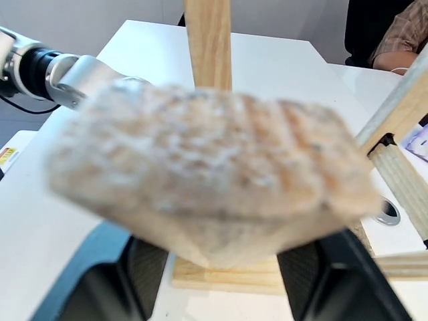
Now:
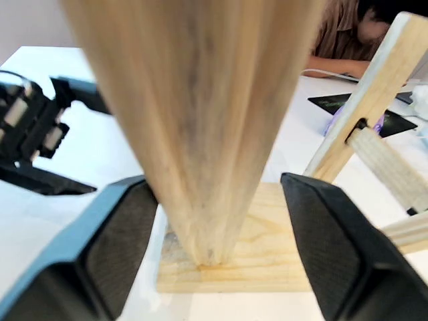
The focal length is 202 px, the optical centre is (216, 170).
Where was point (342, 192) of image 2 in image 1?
on the gripper
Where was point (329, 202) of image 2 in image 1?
on the gripper
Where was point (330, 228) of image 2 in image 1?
on the gripper
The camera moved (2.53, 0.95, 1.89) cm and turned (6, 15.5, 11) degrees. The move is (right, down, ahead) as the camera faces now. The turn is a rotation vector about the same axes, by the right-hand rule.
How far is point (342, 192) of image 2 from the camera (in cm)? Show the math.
Match in image 1: it moves with the camera, so can't triangulate
Depth ≈ 6.8 cm
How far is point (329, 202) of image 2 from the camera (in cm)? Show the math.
Match in image 1: it moves with the camera, so can't triangulate
Depth ≈ 6.5 cm
